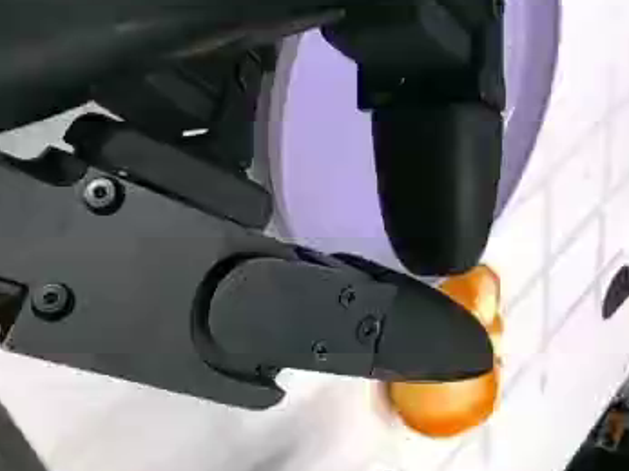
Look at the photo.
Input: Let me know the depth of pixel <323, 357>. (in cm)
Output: 9.6cm.
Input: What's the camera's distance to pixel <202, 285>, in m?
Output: 0.086m.
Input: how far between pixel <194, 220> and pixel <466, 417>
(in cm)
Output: 36.3cm.
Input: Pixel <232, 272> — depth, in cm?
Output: 8.6cm.
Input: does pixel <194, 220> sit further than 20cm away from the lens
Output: No.
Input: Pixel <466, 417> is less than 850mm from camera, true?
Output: Yes.
